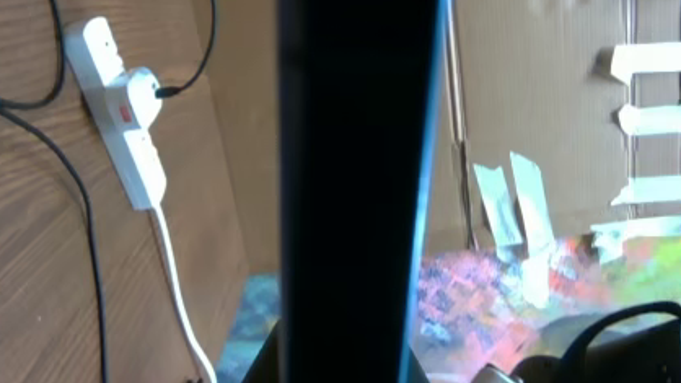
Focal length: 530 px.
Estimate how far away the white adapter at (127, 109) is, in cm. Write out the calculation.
Actual span ~ 6.1 cm
Edge pixels: (97, 123), (155, 97)
Apparent span = sqrt((155 - 97)**2 + (123 - 97)**2) = 64 px
Distance from the camera = focal length * actual span / apparent span = 530 * 6.1 / 64 = 50.5 cm
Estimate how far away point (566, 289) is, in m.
1.07
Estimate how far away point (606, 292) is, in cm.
107.0
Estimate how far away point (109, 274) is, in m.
0.51
